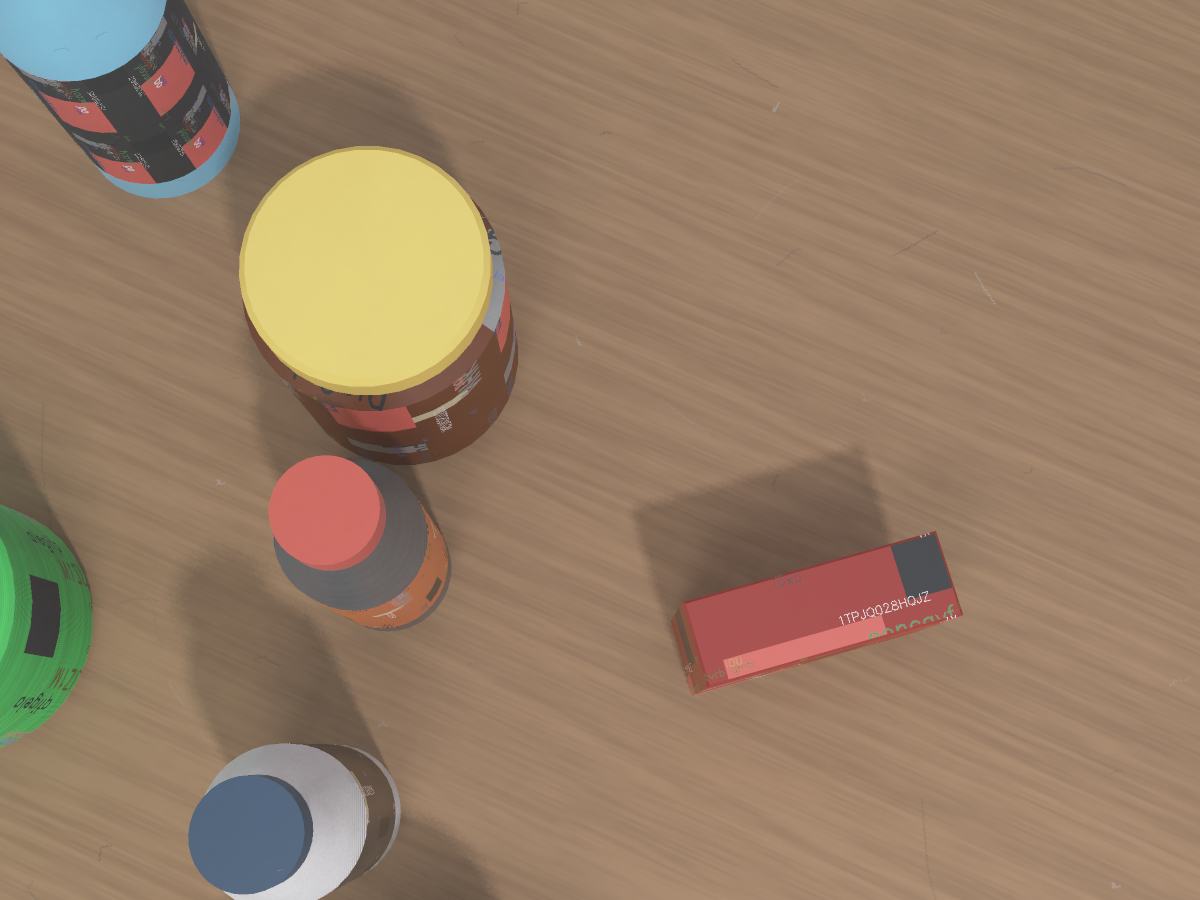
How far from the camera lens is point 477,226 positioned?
0.452 meters

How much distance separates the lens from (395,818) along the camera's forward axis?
1.699 ft

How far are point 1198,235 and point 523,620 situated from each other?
0.952 feet

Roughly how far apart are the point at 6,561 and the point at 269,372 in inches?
5.05

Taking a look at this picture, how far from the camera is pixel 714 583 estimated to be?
548 mm

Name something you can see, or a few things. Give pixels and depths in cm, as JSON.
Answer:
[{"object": "jar", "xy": [381, 303], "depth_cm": 44.7}]

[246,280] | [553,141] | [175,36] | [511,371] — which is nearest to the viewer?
[246,280]

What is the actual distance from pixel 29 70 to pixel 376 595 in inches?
7.68

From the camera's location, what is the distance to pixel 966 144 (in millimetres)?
581

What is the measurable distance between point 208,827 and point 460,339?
0.152 m

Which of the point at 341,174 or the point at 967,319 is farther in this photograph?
the point at 967,319

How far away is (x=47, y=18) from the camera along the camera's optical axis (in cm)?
44.6

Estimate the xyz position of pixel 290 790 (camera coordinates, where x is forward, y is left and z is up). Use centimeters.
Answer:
(40.2, 8.1, -8.9)

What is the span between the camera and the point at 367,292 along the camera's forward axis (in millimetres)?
448

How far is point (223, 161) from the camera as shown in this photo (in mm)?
573

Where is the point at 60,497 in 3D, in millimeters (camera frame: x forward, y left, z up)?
(552, 195, -17)

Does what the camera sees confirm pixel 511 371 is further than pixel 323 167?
Yes

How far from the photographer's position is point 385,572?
0.441 meters
